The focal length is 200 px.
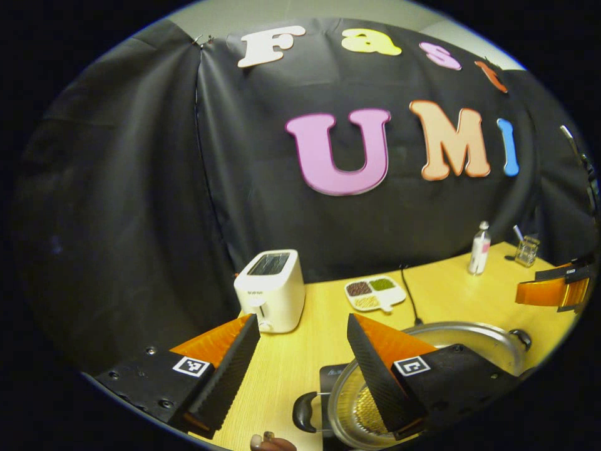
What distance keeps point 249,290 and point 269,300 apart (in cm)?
4.7

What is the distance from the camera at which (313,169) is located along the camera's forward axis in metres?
0.580

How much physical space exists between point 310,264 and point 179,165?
54.8cm

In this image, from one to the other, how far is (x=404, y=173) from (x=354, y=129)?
21.4 centimetres

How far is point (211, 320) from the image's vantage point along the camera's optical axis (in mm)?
450

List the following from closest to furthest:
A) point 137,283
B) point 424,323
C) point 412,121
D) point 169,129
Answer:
point 137,283 → point 424,323 → point 169,129 → point 412,121

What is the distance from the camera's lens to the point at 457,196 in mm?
532

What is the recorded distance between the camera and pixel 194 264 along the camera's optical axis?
46.0 cm

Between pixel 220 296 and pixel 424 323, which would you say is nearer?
pixel 424 323

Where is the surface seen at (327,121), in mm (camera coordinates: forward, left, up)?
(528, -78, 356)

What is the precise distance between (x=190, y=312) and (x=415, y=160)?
0.783m

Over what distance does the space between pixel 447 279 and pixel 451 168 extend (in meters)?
0.410

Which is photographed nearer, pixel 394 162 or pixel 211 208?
pixel 394 162

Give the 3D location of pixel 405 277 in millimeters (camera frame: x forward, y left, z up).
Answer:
(574, -346, -191)

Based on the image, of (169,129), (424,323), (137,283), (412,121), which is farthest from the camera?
(412,121)

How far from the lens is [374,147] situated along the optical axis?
0.530 metres

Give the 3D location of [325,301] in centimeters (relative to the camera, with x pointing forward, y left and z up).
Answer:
(52.9, -7.0, -24.5)

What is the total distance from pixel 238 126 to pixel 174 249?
47.0 centimetres

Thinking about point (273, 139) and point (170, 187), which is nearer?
point (170, 187)

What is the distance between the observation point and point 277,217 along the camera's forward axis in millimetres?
637

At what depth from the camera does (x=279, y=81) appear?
50.3 centimetres

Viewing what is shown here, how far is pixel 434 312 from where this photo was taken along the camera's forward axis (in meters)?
0.377

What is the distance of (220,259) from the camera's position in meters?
0.604
